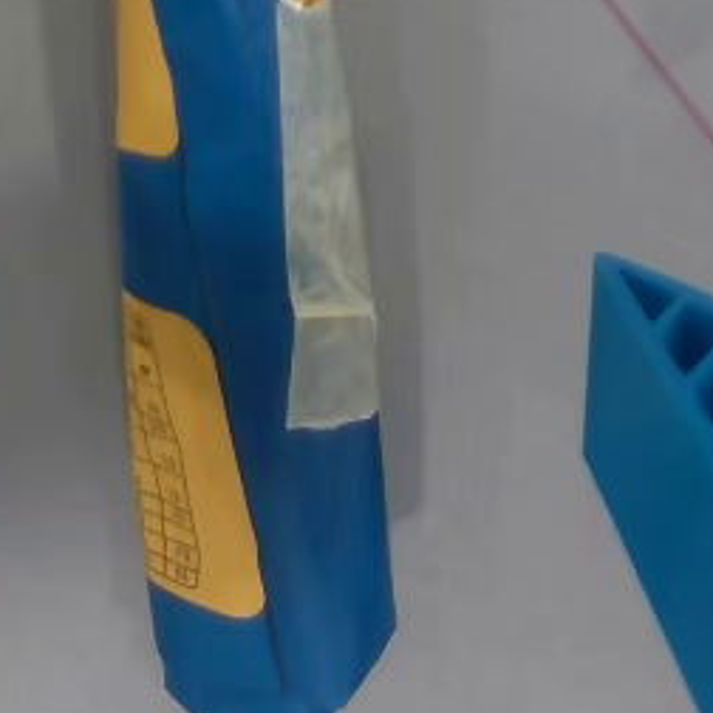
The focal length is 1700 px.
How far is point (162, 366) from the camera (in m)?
0.235
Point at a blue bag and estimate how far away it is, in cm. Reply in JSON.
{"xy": [250, 329], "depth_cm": 22.2}
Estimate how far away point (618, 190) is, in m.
0.250
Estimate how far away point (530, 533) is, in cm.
27.4
